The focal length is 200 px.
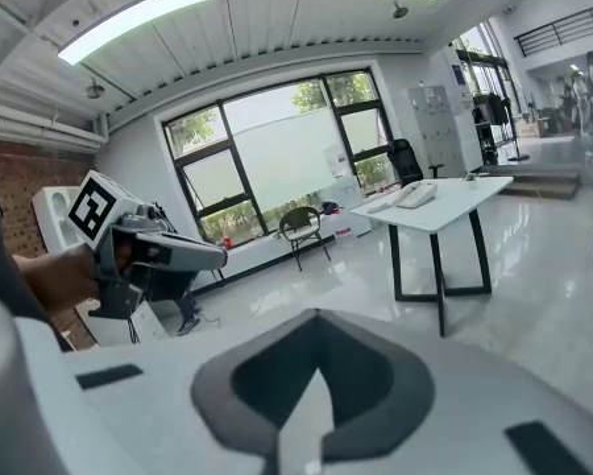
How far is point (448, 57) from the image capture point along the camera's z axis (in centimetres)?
244.2

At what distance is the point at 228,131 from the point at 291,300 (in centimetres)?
249.7

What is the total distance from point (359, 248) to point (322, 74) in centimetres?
285.7

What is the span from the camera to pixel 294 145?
9.622 feet

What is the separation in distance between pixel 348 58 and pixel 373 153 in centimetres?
166.6

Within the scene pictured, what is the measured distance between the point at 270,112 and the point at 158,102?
164.6 centimetres

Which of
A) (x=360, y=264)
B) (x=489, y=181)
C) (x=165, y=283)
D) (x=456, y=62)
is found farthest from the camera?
(x=456, y=62)

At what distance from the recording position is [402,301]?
4.343 ft

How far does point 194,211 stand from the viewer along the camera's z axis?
115.19 inches

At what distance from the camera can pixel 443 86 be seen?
220.1 cm

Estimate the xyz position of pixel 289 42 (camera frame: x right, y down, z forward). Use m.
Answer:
(-0.193, -2.641, 2.015)

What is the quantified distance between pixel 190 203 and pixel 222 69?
1986 millimetres

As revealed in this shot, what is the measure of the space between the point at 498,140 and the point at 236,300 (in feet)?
22.057

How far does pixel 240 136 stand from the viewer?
2790 mm

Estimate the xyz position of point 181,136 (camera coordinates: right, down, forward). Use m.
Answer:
(-1.831, -1.499, 2.692)

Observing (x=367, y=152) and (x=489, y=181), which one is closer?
(x=489, y=181)

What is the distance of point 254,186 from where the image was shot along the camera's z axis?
2.994 metres

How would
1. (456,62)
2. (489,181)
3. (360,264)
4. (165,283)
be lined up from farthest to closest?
1. (456,62)
2. (360,264)
3. (489,181)
4. (165,283)

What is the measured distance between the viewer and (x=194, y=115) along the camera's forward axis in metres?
2.606

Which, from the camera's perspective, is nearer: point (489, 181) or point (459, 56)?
point (489, 181)

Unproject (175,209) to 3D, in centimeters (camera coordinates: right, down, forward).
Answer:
(-168.1, -35.9, 259.4)

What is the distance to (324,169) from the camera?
3.081 meters

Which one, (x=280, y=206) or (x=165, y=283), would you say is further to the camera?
(x=280, y=206)
